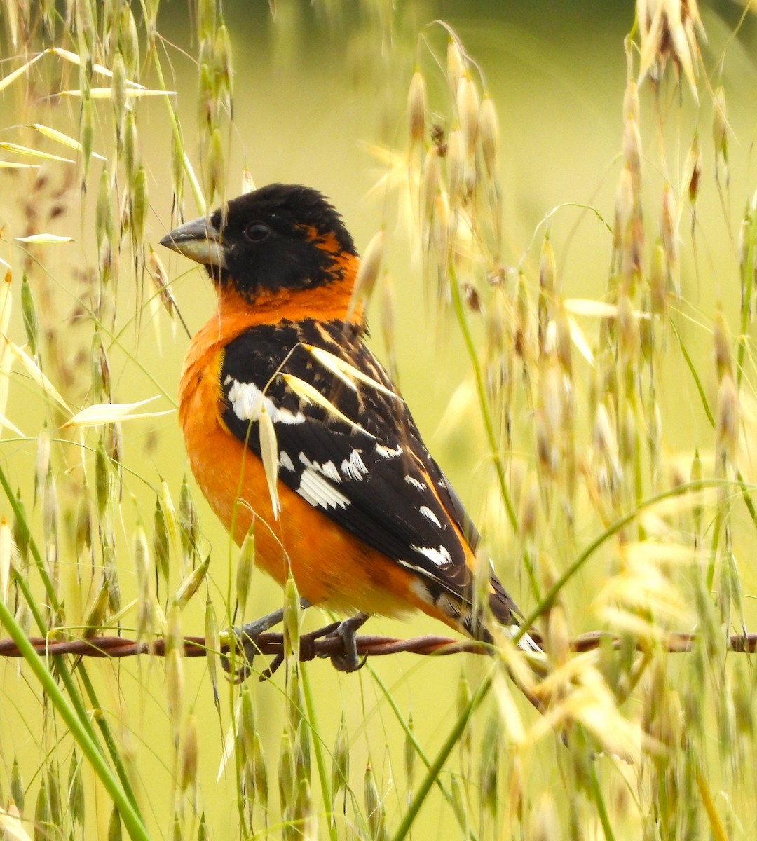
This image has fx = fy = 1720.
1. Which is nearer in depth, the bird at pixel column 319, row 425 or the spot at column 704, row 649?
The spot at column 704, row 649.
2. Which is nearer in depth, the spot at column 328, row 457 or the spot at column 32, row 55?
The spot at column 32, row 55.
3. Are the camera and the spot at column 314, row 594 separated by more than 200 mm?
Yes.
